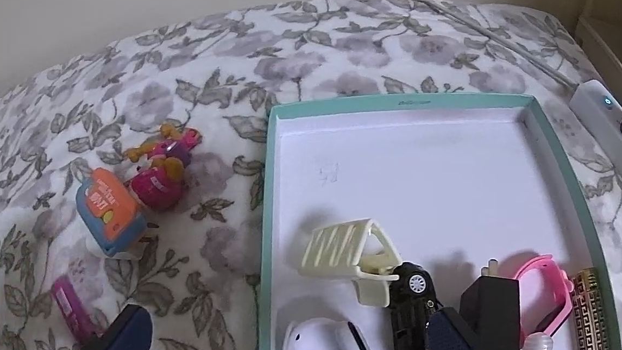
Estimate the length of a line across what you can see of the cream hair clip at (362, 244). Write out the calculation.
Physical span ≈ 3.3 cm
Edges: (345, 279), (374, 221)
Span in pixels = √((374 - 345)² + (279 - 221)²) = 65 px
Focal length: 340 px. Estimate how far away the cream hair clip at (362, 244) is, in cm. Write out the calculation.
Depth = focal length · physical span / span in pixels = 340 · 3.3 / 65 = 17.3 cm
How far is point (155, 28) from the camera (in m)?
0.434
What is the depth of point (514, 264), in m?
0.187
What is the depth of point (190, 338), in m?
0.206
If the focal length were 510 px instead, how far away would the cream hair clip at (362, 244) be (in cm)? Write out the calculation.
Depth = focal length · physical span / span in pixels = 510 · 3.3 / 65 = 25.9 cm
